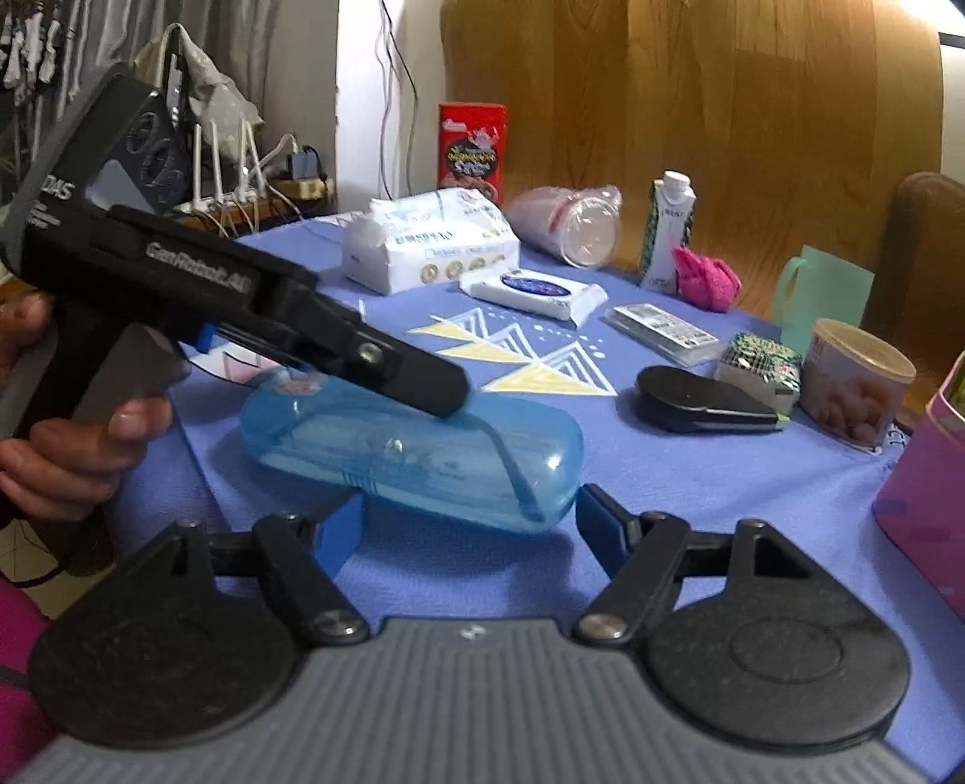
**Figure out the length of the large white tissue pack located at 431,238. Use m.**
About 0.156 m

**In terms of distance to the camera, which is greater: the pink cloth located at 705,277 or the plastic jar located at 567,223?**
The plastic jar

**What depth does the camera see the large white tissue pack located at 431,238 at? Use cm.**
About 35.8 cm

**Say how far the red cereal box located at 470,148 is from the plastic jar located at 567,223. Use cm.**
About 18.1 cm

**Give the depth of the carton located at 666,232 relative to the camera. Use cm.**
About 41.4 cm

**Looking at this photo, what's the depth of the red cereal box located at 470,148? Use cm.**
About 52.2 cm

